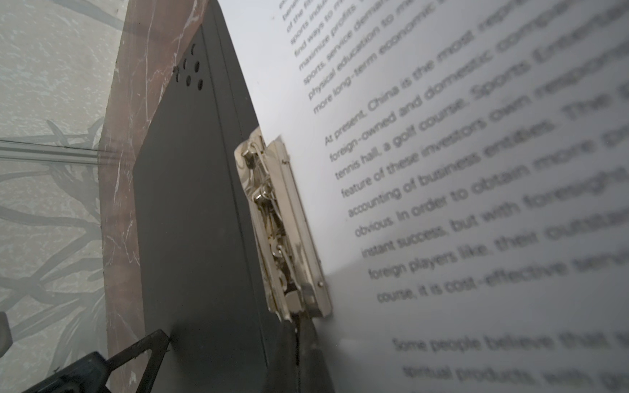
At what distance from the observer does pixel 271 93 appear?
107 millimetres

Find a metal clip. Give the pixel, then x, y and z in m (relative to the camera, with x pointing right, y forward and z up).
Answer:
[284, 229], at (-0.013, 0.099, -0.013)

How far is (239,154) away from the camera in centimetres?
12.1

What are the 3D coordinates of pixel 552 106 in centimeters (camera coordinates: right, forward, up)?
(4.7, 5.2, 1.7)

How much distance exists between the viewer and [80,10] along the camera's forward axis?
34.9 centimetres

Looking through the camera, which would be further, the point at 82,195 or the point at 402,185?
the point at 82,195

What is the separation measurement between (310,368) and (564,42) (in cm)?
9.0

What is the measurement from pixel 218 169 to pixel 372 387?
0.125 m

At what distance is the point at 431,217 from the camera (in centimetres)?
6.6

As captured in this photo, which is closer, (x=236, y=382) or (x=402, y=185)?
(x=402, y=185)

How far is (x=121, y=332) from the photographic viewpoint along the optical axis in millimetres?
367

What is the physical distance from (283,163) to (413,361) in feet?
0.247

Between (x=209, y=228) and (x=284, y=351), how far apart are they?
0.342 feet

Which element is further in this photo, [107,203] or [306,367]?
[107,203]

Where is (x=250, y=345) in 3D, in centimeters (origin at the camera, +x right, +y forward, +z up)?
(-3.5, 12.9, -7.4)

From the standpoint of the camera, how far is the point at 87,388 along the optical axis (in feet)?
0.394

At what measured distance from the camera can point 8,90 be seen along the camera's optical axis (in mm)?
406

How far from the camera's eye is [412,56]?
0.224 feet
